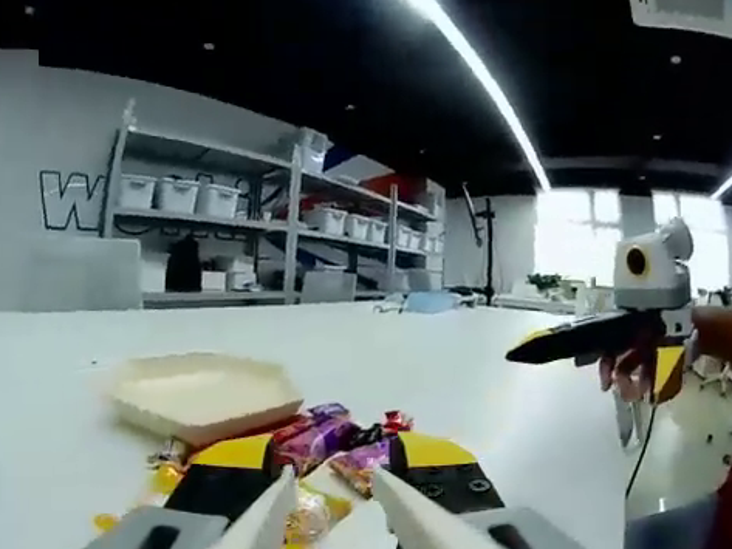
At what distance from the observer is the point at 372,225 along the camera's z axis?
3.521 metres

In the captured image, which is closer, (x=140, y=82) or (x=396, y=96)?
(x=140, y=82)

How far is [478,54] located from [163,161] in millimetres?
2639

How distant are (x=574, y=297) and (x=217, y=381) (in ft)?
11.966

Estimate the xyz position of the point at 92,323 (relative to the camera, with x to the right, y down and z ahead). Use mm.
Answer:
(-663, 113, 583)

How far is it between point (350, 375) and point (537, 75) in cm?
309.8

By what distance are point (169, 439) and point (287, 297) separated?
242.3cm

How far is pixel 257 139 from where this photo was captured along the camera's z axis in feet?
10.082

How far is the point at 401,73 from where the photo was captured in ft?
8.439

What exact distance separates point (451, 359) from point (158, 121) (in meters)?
2.901

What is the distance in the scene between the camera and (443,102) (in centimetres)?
305.1

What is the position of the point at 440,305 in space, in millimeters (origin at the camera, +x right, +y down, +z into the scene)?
(329, 133, 1417)

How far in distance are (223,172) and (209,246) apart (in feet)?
2.285

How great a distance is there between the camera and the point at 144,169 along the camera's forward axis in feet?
6.749

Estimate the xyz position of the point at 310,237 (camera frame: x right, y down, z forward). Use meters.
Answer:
(-0.547, -0.370, 3.190)

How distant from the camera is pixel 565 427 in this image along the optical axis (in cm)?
27.8

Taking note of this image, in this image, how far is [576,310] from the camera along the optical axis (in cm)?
277.8

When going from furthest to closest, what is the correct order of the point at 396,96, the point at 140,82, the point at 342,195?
the point at 342,195 → the point at 396,96 → the point at 140,82

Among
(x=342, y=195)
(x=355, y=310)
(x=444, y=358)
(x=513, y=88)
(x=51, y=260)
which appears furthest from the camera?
(x=342, y=195)

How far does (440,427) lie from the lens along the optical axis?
297 millimetres

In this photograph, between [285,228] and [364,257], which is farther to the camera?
[364,257]

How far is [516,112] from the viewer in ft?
9.238

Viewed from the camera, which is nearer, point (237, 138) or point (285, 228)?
point (285, 228)
